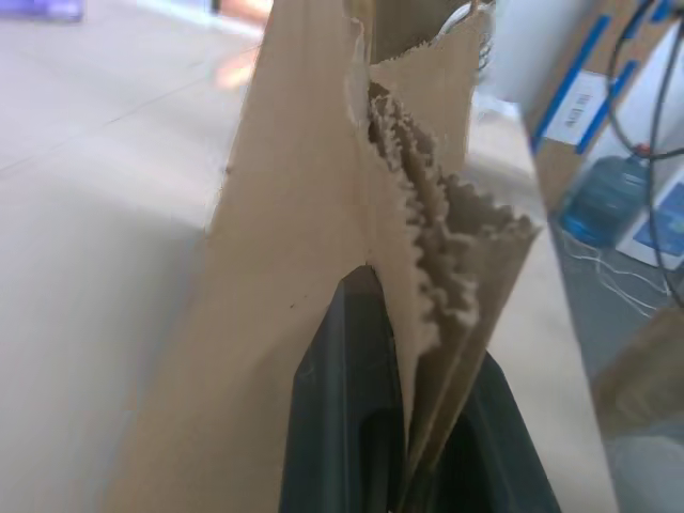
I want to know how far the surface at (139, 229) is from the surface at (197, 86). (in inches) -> 10.1 inches
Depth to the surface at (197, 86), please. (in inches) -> 17.5 inches
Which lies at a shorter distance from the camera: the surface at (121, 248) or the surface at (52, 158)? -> the surface at (121, 248)
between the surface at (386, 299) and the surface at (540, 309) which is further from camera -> the surface at (540, 309)
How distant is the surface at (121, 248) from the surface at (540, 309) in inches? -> 10.5 inches
